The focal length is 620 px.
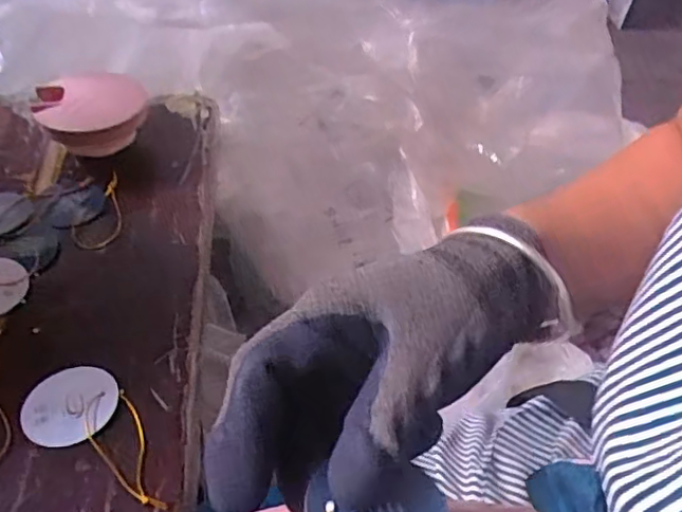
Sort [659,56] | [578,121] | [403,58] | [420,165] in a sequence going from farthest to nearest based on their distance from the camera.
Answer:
1. [659,56]
2. [420,165]
3. [578,121]
4. [403,58]

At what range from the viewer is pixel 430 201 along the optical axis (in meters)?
0.632

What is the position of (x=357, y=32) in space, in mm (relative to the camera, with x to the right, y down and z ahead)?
(11, -152, 425)

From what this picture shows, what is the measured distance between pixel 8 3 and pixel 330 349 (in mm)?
392

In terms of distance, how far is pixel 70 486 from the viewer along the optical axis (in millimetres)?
330

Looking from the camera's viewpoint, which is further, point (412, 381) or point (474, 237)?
point (474, 237)

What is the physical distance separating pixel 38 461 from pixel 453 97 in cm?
37.5

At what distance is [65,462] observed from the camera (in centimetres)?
33.7

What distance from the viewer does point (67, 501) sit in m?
0.325

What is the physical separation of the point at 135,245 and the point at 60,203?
7.4 centimetres

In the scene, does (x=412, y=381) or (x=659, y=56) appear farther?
(x=659, y=56)

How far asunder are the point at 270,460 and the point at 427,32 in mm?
306

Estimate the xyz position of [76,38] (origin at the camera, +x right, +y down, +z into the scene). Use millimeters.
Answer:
(-202, -166, 470)

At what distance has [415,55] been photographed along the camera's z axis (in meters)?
0.439

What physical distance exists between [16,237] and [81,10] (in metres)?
0.166

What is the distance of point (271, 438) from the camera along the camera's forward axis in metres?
0.234

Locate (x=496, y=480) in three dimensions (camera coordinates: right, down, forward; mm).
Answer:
(101, 146, 410)

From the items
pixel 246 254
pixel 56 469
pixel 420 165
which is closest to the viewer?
pixel 56 469

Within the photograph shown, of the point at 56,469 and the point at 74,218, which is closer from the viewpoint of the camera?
the point at 56,469

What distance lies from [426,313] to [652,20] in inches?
79.03

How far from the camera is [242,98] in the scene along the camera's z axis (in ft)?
2.048

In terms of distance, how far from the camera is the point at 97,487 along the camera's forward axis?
13.01 inches

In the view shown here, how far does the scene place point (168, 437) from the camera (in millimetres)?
352
